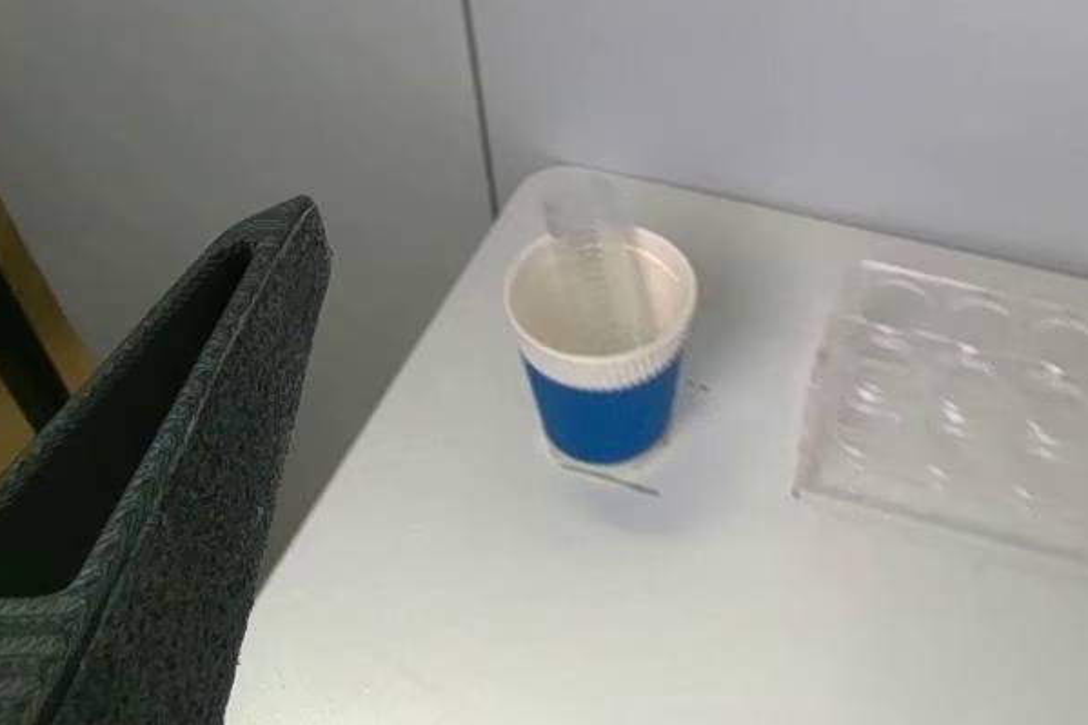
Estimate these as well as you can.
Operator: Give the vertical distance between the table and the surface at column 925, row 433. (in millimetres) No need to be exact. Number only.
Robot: 18
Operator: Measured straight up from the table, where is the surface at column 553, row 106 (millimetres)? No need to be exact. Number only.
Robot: 47
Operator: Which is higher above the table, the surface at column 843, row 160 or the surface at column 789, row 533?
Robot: surface at column 843, row 160
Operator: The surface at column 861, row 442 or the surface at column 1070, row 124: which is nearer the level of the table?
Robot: surface at column 861, row 442
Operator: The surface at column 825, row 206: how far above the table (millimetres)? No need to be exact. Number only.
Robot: 19
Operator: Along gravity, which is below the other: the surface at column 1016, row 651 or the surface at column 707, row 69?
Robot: surface at column 1016, row 651
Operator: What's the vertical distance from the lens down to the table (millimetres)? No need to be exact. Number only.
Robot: 448
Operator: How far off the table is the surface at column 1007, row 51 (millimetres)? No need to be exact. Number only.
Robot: 139
